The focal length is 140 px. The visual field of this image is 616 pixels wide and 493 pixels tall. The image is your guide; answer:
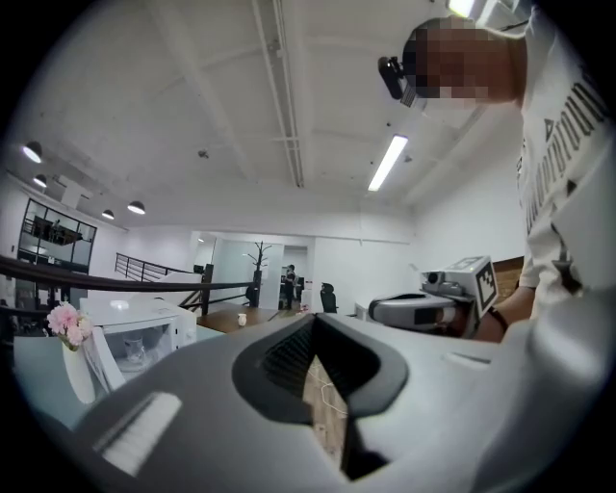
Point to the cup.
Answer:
[136, 350]

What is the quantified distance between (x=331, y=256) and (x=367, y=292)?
1.149m

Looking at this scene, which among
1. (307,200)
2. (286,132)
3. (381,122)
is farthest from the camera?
(307,200)

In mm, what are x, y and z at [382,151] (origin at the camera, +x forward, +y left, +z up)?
(2212, -1299, 1669)

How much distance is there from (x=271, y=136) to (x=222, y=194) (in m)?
2.179

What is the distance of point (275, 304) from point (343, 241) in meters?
3.353

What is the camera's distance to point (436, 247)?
2.477m

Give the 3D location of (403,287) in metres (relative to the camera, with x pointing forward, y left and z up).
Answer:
(3.017, -2.201, -1.043)

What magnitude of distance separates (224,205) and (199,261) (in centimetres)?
260.2

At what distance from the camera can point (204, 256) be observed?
452.4cm

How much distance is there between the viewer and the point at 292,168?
9.445 feet

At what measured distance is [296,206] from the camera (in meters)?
3.437

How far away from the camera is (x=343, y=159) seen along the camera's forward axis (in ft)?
8.640

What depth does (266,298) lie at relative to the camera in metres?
4.810

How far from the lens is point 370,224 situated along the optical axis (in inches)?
129.99

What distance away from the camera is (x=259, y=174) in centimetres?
339.3

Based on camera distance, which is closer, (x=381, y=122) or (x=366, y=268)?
(x=381, y=122)
